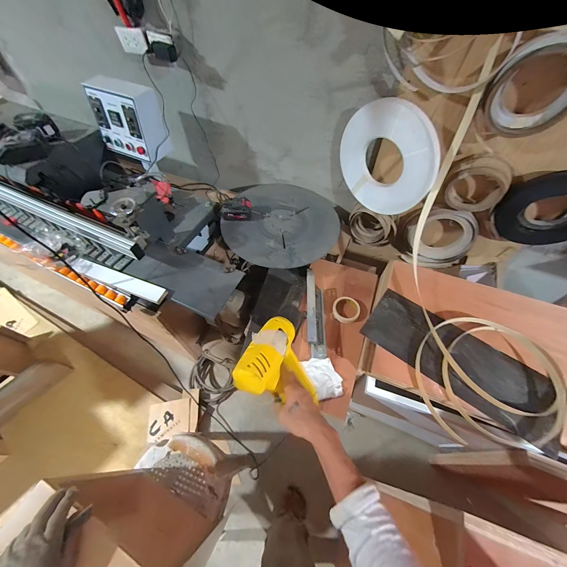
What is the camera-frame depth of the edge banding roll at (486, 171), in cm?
82.0
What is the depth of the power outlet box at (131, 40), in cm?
90.4
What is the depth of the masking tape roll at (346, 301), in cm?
91.7
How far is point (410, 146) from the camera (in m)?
0.828
